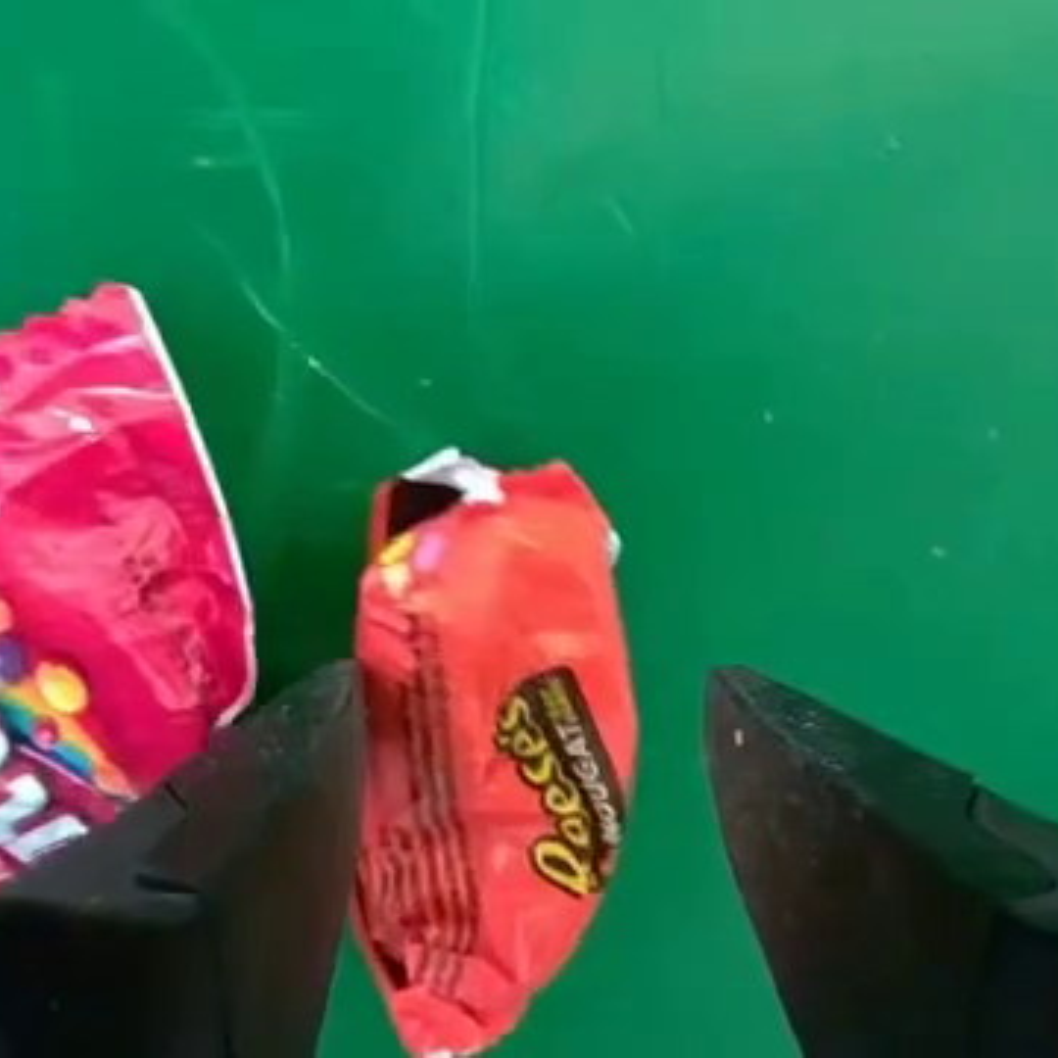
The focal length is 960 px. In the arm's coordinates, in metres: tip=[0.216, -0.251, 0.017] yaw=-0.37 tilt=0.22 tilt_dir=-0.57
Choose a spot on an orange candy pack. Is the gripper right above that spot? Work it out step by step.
Orange candy pack: pixel (492, 642)
Spot straight below the gripper: (539, 704)
Error right in the image ~ -0.007 m
Error up in the image ~ 0.012 m
Image right, in the arm's axes = (cos(yaw), sin(yaw)) = (cos(-0.37), sin(-0.37)) = (0.932, -0.362)
Image up, in the arm's axes = (-sin(yaw), cos(yaw)) = (0.362, 0.932)
Move = error right * image right + error up * image up = -0.007 * (0.932, -0.362) + 0.012 * (0.362, 0.932) = (-0.002, 0.014) m
Goal = tip + move = (0.216, -0.251) + (-0.002, 0.014) = (0.214, -0.237) m
Length of the move = sqrt((-0.002)**2 + 0.014**2) = 0.014 m
Lined up (within 0.02 m)? 0.014 < 0.02, so yes
